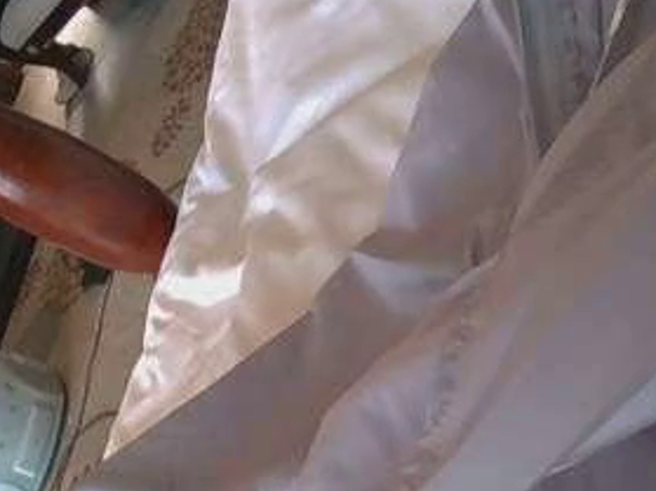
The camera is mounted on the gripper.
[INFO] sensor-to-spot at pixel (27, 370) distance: 249.5 cm
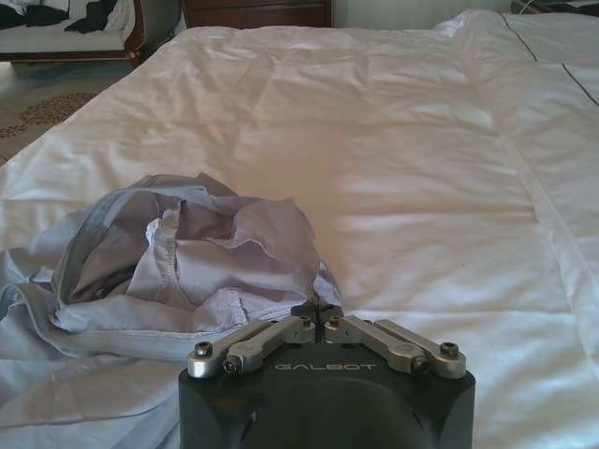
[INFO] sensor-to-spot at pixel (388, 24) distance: 315.7 cm
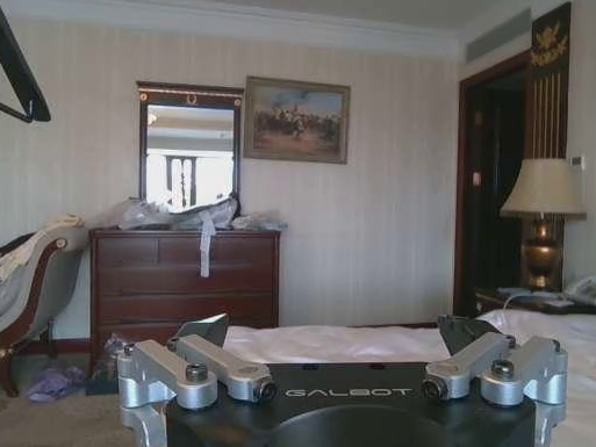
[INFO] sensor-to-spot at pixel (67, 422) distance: 220.6 cm
